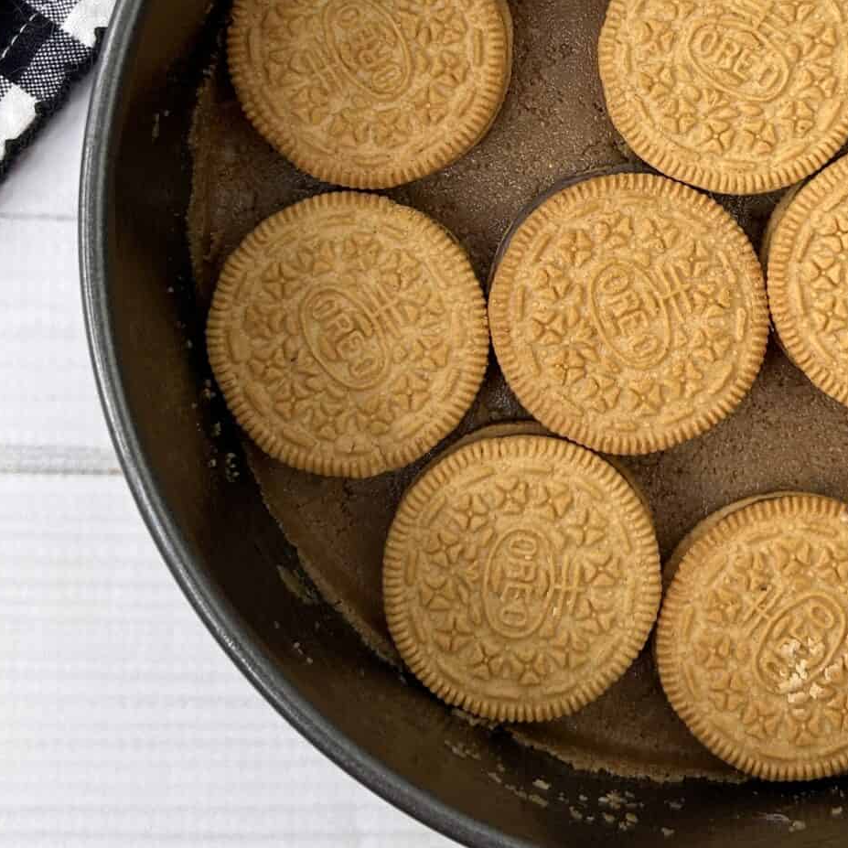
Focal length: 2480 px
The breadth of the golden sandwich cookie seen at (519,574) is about 4.4 centimeters.
